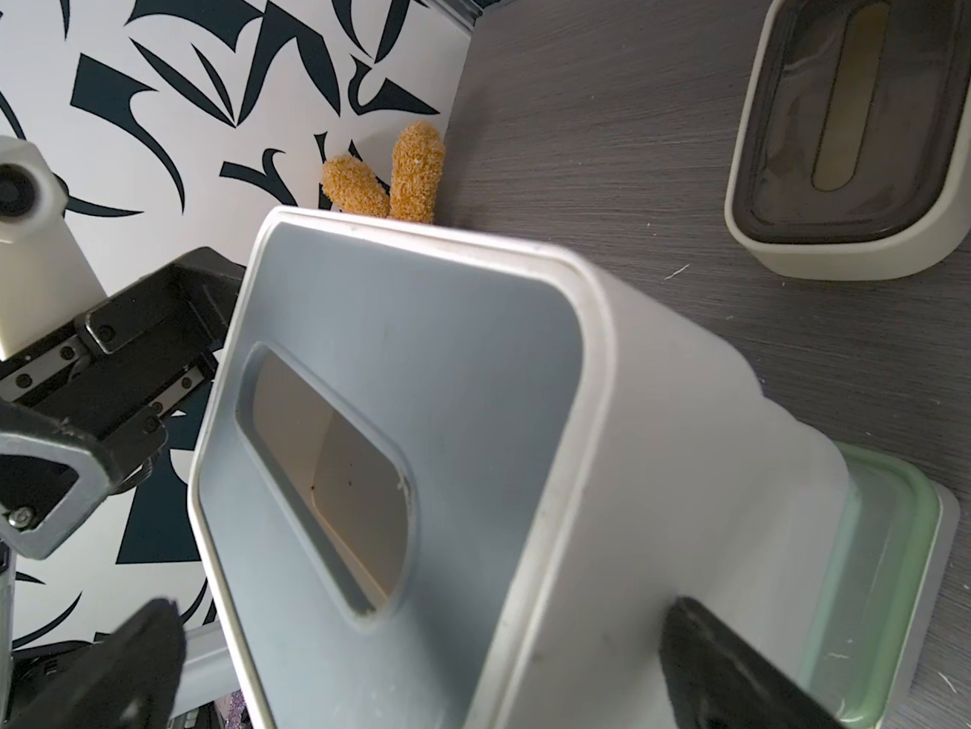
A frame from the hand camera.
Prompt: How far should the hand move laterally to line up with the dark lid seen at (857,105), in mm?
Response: right by 264

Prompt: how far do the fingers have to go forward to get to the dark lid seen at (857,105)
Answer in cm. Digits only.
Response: 27.6

